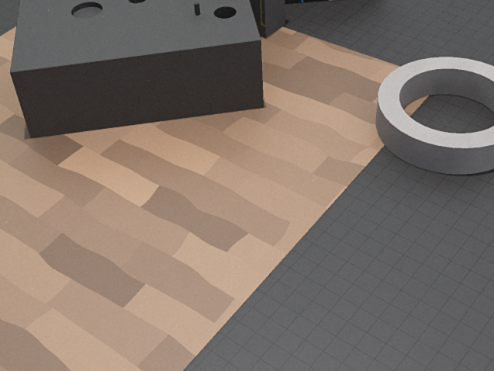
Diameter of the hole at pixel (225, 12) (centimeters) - 1.7 cm
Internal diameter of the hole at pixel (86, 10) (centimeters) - 2.5 cm
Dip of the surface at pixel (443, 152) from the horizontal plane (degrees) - 90 deg
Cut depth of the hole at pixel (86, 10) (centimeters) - 0.5 cm
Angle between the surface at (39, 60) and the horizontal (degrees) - 0 deg
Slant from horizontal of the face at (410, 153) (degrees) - 90 deg
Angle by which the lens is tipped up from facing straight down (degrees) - 46 deg
